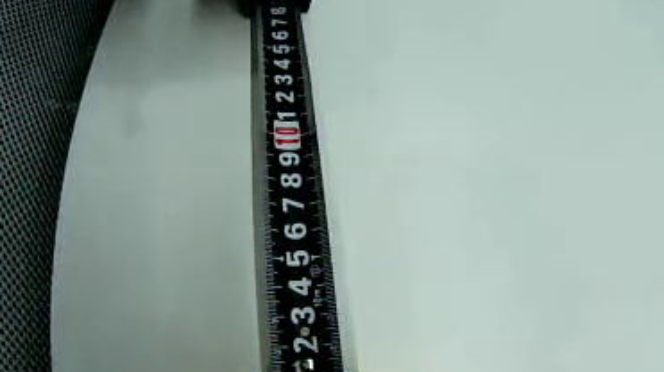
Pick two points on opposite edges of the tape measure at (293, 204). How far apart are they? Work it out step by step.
Actual span ~ 2.1 cm
Endpoints: (262, 207), (325, 202)
Span in pixels = sqrt((325 - 262)**2 + (207 - 202)**2) = 63 px
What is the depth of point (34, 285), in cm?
14.9
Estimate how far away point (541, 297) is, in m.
0.133
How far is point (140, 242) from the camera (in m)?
0.143
